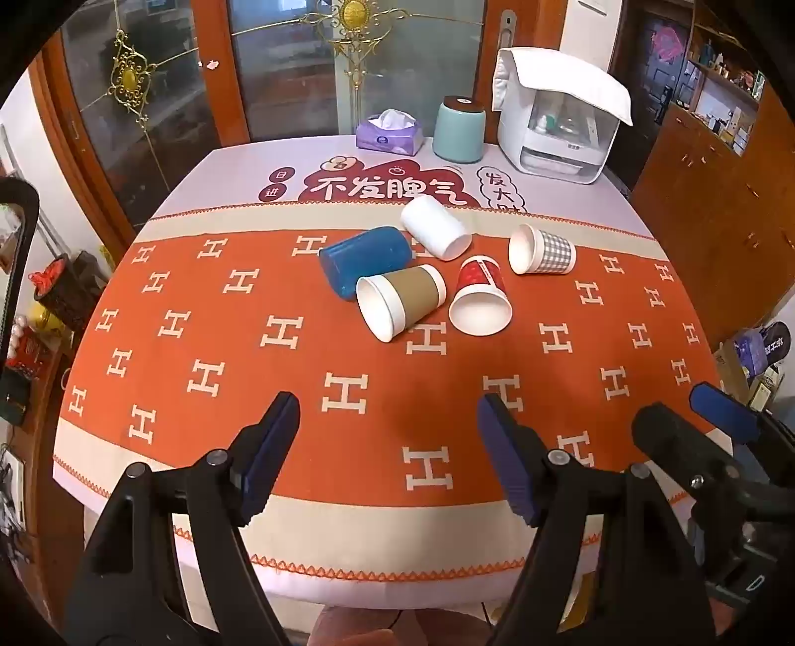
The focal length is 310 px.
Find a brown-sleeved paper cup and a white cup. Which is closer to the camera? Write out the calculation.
Brown-sleeved paper cup: pixel (396, 299), depth ~ 31.6 cm
White cup: pixel (435, 227), depth ~ 40.5 cm
Depths: 31.6 < 40.5
Closer: brown-sleeved paper cup
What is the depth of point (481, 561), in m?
0.22
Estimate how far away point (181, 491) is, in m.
0.06
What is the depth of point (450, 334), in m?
0.36
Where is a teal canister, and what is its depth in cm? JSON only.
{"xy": [459, 131], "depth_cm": 54.6}
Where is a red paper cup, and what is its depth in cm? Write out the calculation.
Position in the image: (481, 310)
Edge pixels: (474, 335), (494, 260)
Apparent size = sqrt((494 - 474)**2 + (335 - 260)**2) = 78 px
True size ~ 9.5 cm
Distance from the camera = focal length * true size / apparent size = 310 * 9.5 / 78 = 37.8 cm
